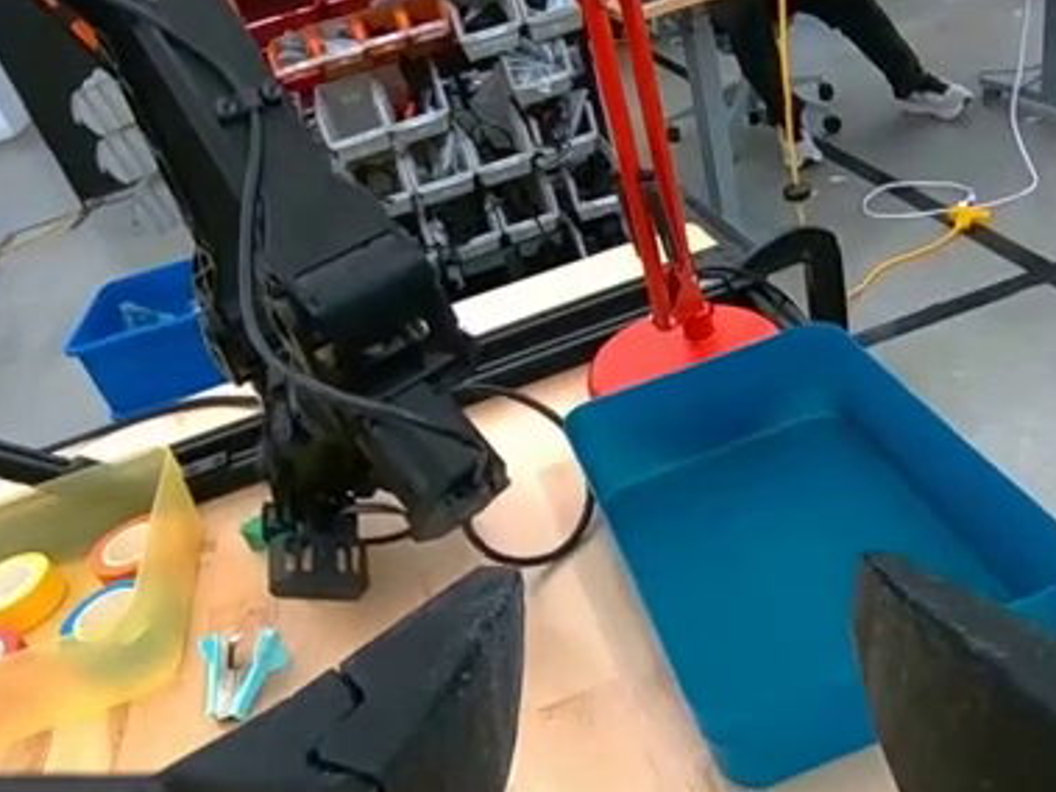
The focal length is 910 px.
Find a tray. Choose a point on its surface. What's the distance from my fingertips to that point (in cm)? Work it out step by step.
Where the fingertips would meet: at (686, 586), depth ~ 10.9 cm
Tray: at (773, 461), depth ~ 58.5 cm
Ahead = object depth - fingertip depth = 58.5 - 10.9 = 47.6 cm
Right of the fingertips ~ 10.2 cm
Down from the fingertips ~ 0.0 cm
Distance = sqrt(ahead**2 + right**2 + down**2) = sqrt(47.6**2 + 10.2**2 + 0.0**2) = 48.7 cm
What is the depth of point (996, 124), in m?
3.057
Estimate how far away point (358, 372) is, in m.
0.456
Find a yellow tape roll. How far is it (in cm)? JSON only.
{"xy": [12, 598], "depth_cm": 60.7}
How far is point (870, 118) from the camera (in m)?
3.355
